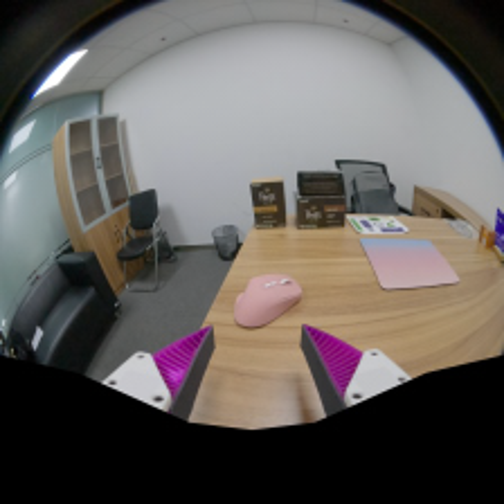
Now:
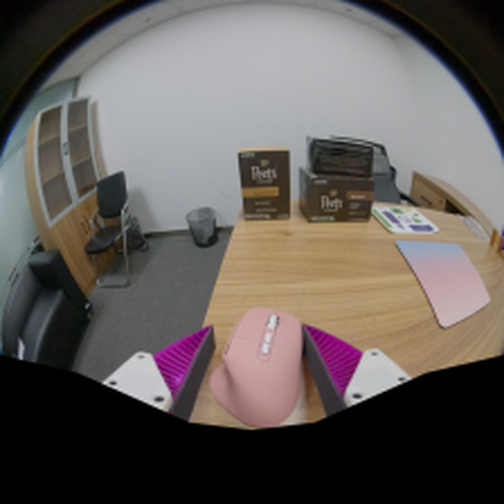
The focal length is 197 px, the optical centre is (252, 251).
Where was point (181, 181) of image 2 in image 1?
[207, 200]
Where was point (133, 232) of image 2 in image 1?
[163, 245]
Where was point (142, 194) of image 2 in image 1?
[172, 211]
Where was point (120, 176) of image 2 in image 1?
[152, 193]
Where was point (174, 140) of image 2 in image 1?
[200, 163]
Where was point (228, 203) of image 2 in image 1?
[249, 221]
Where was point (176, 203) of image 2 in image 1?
[203, 220]
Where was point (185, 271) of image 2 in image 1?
[208, 279]
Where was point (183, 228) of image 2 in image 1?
[209, 242]
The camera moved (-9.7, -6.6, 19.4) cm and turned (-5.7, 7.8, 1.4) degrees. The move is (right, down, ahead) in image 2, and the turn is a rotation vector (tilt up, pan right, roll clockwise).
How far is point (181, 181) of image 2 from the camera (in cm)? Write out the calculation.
Same point in image 1: (207, 200)
Lens distortion: too large to triangulate
Depth ≈ 173.6 cm
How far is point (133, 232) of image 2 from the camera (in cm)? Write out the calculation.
Same point in image 1: (163, 245)
Lens distortion: too large to triangulate
Depth ≈ 195.0 cm
